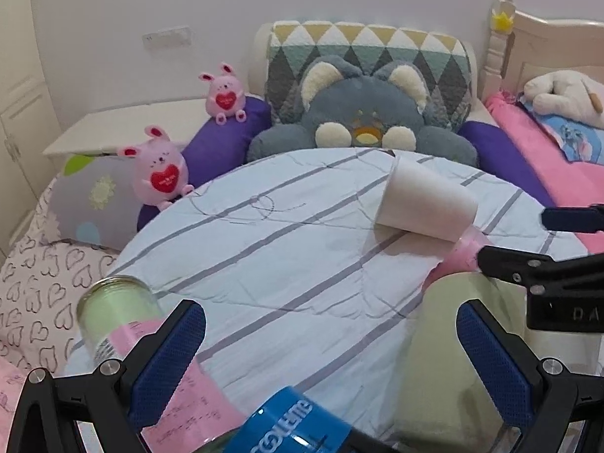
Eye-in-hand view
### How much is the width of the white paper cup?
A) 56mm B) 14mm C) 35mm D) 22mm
A

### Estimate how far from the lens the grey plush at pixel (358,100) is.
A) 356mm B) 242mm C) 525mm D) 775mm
D

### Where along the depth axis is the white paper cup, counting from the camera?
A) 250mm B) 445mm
A

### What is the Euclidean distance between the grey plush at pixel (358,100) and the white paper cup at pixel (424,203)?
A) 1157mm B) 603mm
B

